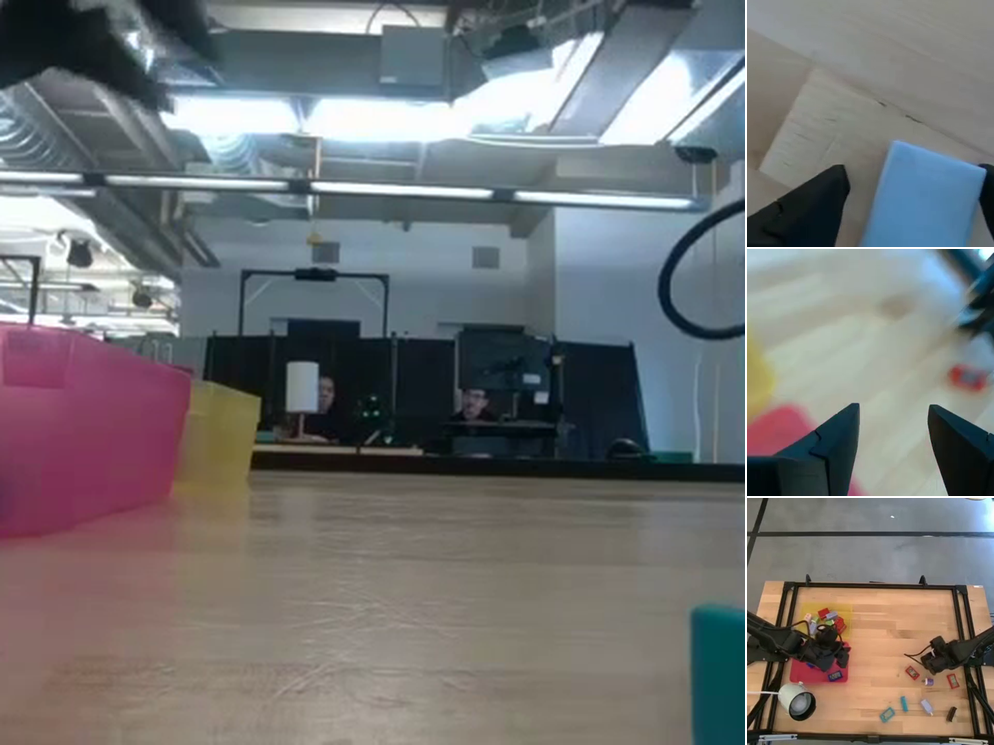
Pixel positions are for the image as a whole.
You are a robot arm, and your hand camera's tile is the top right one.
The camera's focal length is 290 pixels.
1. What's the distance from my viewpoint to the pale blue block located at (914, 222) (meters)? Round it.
About 0.09 meters
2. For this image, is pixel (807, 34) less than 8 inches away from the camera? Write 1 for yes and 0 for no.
1
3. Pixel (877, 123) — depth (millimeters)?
About 108 millimeters
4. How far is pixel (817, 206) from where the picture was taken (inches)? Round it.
About 3 inches
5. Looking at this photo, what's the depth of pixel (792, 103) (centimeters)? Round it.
About 11 centimeters
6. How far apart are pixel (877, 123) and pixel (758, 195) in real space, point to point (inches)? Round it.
About 2 inches
